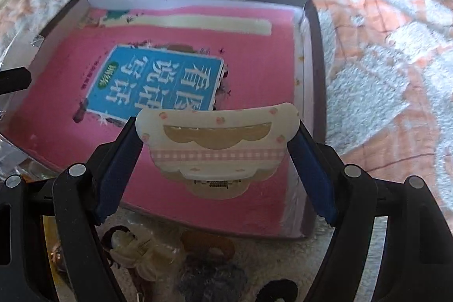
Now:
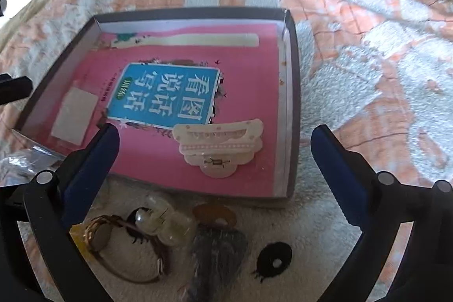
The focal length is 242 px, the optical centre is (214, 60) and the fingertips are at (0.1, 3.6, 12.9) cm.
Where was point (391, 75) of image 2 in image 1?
[417, 83]
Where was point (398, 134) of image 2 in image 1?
[425, 154]
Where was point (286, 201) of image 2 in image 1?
[300, 239]
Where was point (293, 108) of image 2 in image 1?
[314, 118]
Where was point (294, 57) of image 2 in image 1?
[316, 52]
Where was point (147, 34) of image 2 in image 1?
[141, 12]
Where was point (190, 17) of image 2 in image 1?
out of view
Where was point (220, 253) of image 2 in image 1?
[214, 294]
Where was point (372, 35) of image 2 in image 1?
[398, 35]
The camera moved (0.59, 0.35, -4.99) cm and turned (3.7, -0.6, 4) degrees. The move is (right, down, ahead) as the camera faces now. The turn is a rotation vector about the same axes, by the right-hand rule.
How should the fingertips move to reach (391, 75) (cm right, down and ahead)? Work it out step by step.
In image 1: (417, 83)
Lens distortion: too large to triangulate
Estimated depth ≈ 23.3 cm
Right of the camera ≈ 21.1 cm
Down from the camera ≈ 1.7 cm
Offset = (right, down, depth) - fingertips = (21.1, 1.7, 23.3) - (0.1, 3.6, 12.9) = (21.0, -1.9, 10.4) cm
Between the fingers? no
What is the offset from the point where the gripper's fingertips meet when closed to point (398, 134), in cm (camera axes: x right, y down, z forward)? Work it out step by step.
In image 1: (425, 154)
Lens distortion: too large to triangulate
Estimated depth ≈ 17.3 cm
Right of the camera ≈ 17.4 cm
Down from the camera ≈ 7.0 cm
Offset = (right, down, depth) - fingertips = (17.4, 7.0, 17.3) - (0.1, 3.6, 12.9) = (17.3, 3.4, 4.4) cm
Between the fingers? no
